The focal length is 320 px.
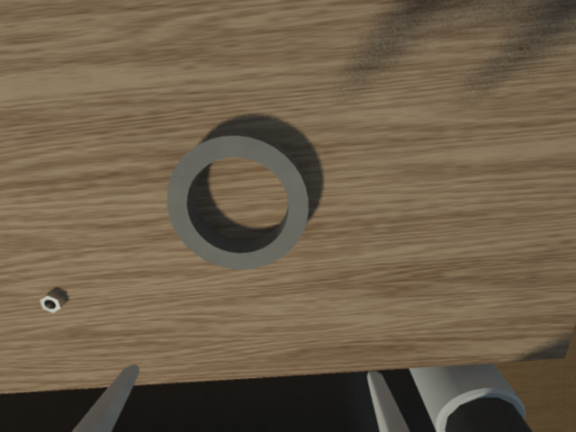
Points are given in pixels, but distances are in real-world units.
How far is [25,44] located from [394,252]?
0.319 m

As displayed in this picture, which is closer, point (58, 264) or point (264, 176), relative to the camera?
point (264, 176)

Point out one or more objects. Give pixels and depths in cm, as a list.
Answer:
- nut (50,304): 29.7 cm

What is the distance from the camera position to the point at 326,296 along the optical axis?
29.7cm

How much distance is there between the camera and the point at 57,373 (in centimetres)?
33.2

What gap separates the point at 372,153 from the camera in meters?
0.249

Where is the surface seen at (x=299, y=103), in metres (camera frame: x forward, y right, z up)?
(0.236, 0.008, 0.083)

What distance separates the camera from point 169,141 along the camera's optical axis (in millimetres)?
246

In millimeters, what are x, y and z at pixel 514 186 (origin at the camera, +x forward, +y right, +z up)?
(258, 182, 24)

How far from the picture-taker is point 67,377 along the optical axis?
0.334m

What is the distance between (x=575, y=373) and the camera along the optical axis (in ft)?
3.917

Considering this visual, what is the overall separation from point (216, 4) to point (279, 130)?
0.301ft

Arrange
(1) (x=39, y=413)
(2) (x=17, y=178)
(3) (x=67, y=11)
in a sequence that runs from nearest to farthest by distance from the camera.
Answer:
(3) (x=67, y=11), (2) (x=17, y=178), (1) (x=39, y=413)

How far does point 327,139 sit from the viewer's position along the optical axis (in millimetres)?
245

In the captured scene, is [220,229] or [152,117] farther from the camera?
[220,229]

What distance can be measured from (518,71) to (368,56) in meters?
0.108

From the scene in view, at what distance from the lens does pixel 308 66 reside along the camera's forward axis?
22.7 centimetres

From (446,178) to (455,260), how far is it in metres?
0.077
